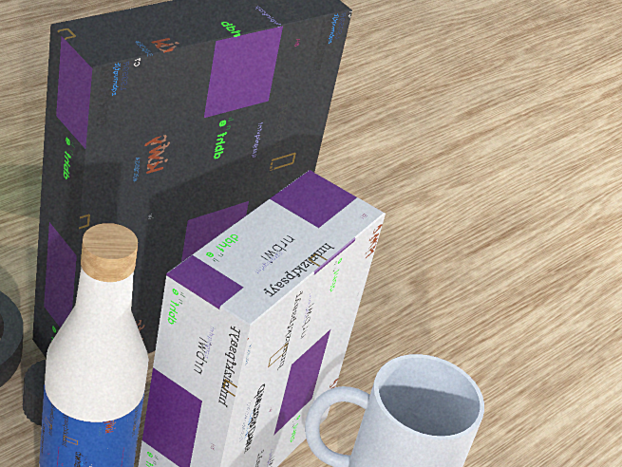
Relative to the camera, the mug at [396, 449] sits at a depth of 30.8 in.
Checking the bottle at [94, 382] against the surface at [498, 324], the one with less depth is the bottle at [94, 382].
The box at [253, 343] sits 27.8 in from the camera.
From the camera's viewpoint, the farther of the surface at [319, 112] and the surface at [277, 344] is the surface at [319, 112].
The surface at [7, 396] has a depth from the camera of 34.5 in.
The Euclidean distance from the surface at [280, 21] to the mug at [396, 449] measures 11.3 in.
